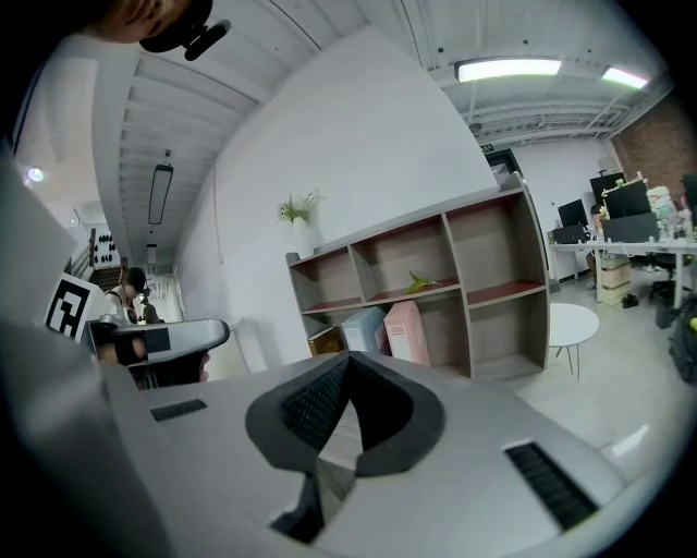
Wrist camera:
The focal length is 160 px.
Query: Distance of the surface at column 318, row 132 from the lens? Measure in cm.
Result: About 71.8 centimetres
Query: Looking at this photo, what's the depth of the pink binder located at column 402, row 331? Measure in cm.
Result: About 39.5 centimetres
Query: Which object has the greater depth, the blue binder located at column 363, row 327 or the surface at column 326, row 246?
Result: The surface at column 326, row 246
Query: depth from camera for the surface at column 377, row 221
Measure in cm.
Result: About 64.7 centimetres
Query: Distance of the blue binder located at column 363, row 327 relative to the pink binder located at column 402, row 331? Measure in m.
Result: About 0.106 metres
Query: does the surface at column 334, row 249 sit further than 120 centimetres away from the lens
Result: No
